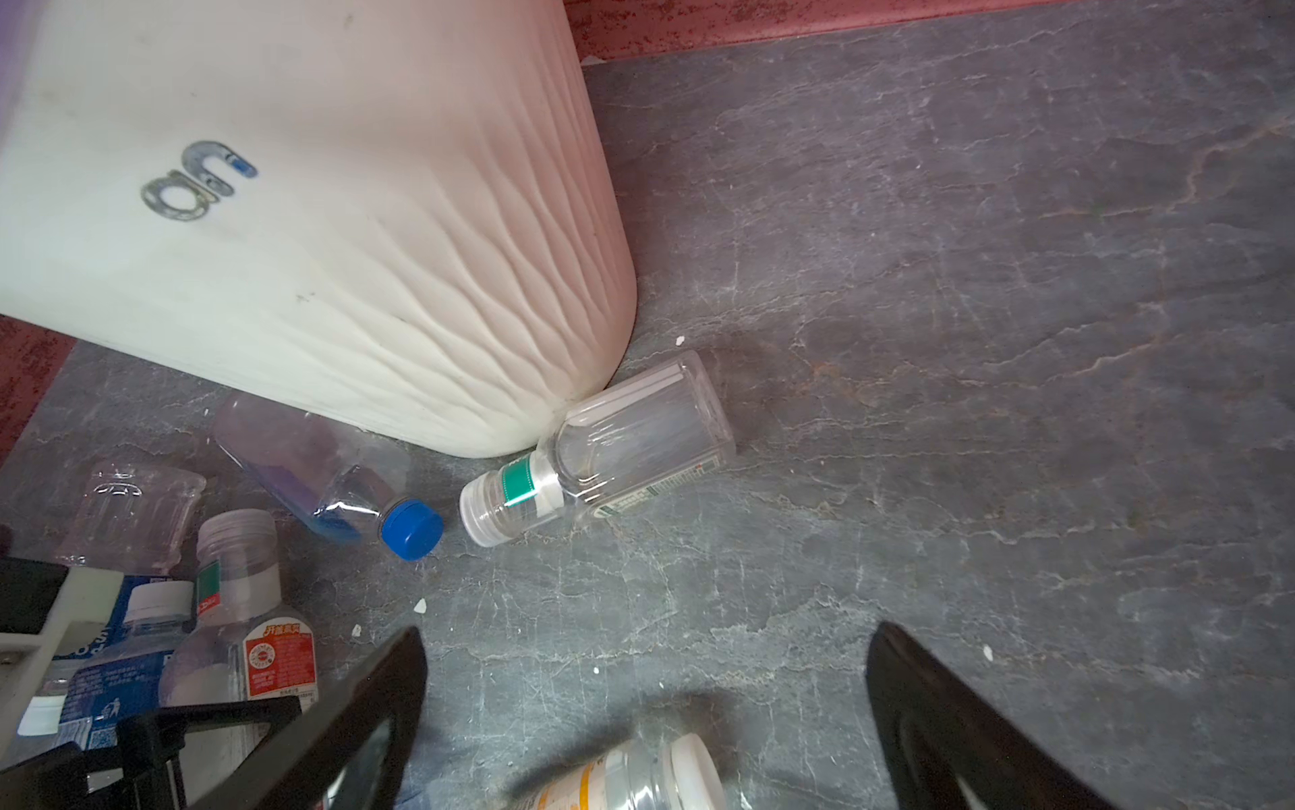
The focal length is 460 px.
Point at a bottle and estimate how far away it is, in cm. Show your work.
Position in the image: (645, 437)
Endpoints: (568, 412), (616, 514)
Span in pixels = √((616 − 568)² + (514 − 412)²) = 113 px
Physical span ≈ 6.1 cm
Depth = focal length × physical span ÷ span in pixels = 460 × 6.1 ÷ 113 = 24.8 cm
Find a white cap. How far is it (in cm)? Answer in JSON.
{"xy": [159, 600], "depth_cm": 30.1}
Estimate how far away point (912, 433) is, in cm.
26.6
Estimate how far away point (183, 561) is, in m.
0.36
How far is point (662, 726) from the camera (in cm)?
24.5
